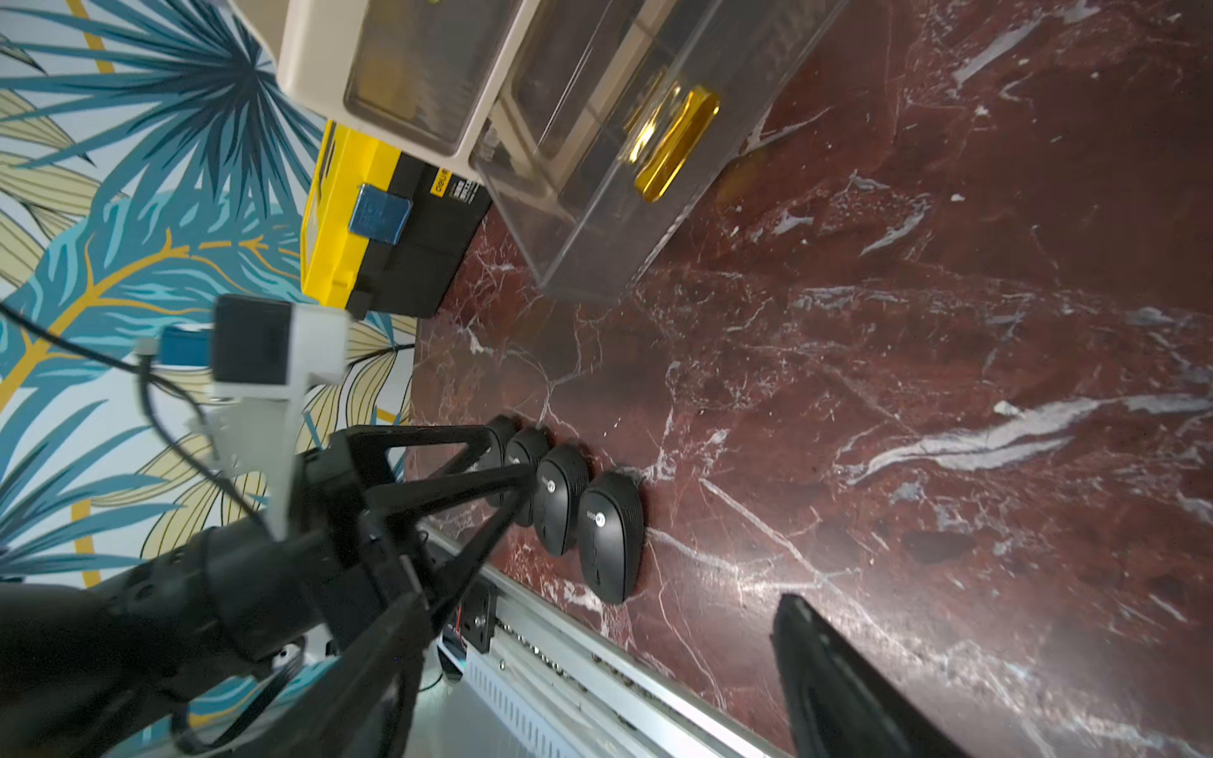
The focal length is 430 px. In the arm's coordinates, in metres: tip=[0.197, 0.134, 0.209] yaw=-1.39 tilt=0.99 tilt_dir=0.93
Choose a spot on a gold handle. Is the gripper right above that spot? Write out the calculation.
Gold handle: pixel (701, 106)
Going straight down, the gripper lands at: (864, 526)
Error right in the picture: about -0.010 m
Error up in the picture: about 0.173 m
Picture right, in the arm's axes = (cos(yaw), sin(yaw)) = (cos(-1.39), sin(-1.39)) = (0.180, -0.984)
Picture up, in the arm's axes = (-sin(yaw), cos(yaw)) = (0.984, 0.180)
Move = error right * picture right + error up * picture up = -0.010 * (0.180, -0.984) + 0.173 * (0.984, 0.180) = (0.168, 0.041) m
Goal = tip + move = (0.197, 0.134) + (0.168, 0.041) = (0.365, 0.175) m
Distance to move = sqrt(0.168^2 + 0.041^2) = 0.173 m
Lined up (within 0.02 m)? 0.173 >= 0.02, so no
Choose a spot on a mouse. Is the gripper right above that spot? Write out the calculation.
Mouse: pixel (613, 511)
Going straight down, the gripper lands at: (864, 526)
Error right in the picture: about -0.166 m
Error up in the picture: about -0.004 m
Picture right, in the arm's axes = (cos(yaw), sin(yaw)) = (cos(-1.39), sin(-1.39)) = (0.180, -0.984)
Picture up, in the arm's axes = (-sin(yaw), cos(yaw)) = (0.984, 0.180)
Move = error right * picture right + error up * picture up = -0.166 * (0.180, -0.984) + (-0.004) * (0.984, 0.180) = (-0.034, 0.163) m
Goal = tip + move = (0.197, 0.134) + (-0.034, 0.163) = (0.163, 0.297) m
Distance to move = sqrt((-0.034)^2 + 0.163^2) = 0.167 m
Lined up (within 0.02 m)? 0.167 >= 0.02, so no
